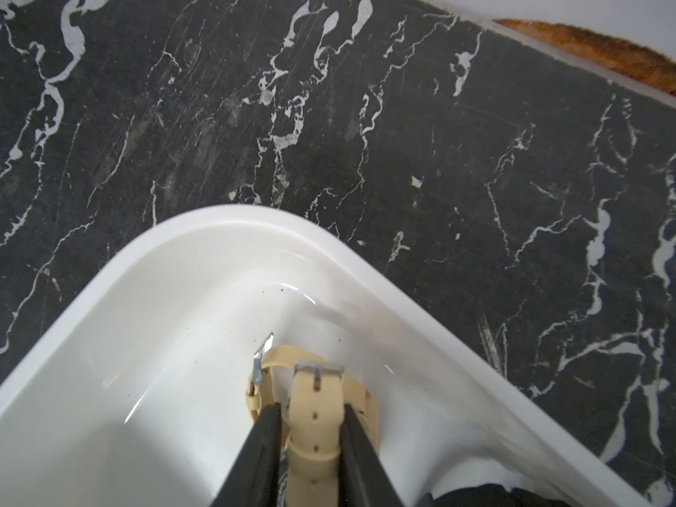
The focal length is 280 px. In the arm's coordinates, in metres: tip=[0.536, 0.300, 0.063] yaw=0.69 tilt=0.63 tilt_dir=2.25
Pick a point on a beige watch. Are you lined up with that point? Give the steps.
Beige watch: pixel (316, 373)
Where the gripper would land, going straight down: (312, 417)
Gap right in the picture ≈ 0.001 m
Gap up in the picture ≈ 0.016 m
Picture right, in the arm's axes = (cos(yaw), sin(yaw)) = (cos(0.69), sin(0.69)) = (0.771, 0.637)
Picture up, in the arm's axes = (-sin(yaw), cos(yaw)) = (-0.637, 0.771)
Move = gap right × picture right + gap up × picture up = 0.001 × (0.771, 0.637) + 0.016 × (-0.637, 0.771) = (-0.009, 0.013) m
Target = tip + move = (0.536, 0.300) + (-0.009, 0.013) = (0.527, 0.313) m
Distance to move = √((-0.009)² + 0.013²) = 0.016 m
Lined up (within 0.02 m)? 0.016 < 0.02, so yes
